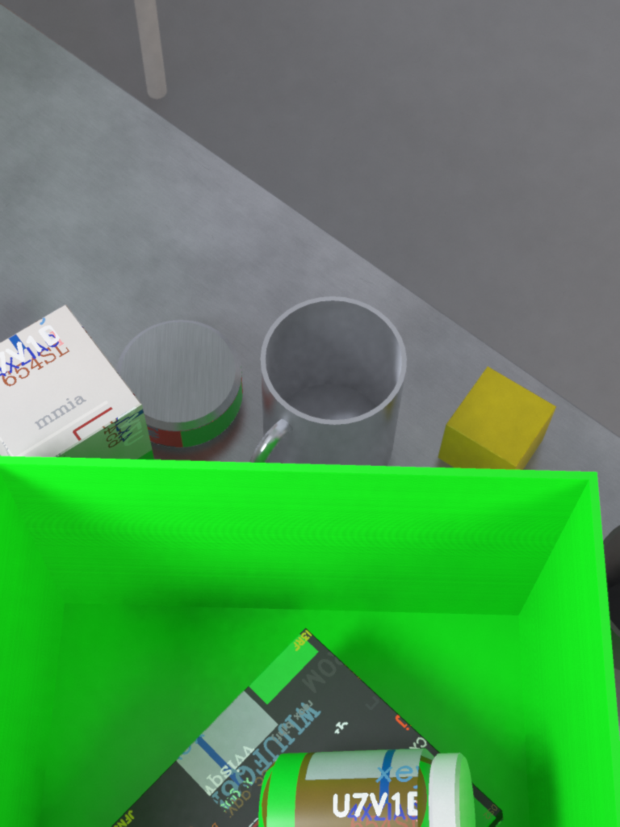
| depth reading for the cube at pixel (496, 426) | 32.8 in |
| the spot at pixel (462, 190) depth value | 70.9 in |
| 3D dist the cube at pixel (496, 426) to the mug at pixel (330, 382) | 5.0 in |
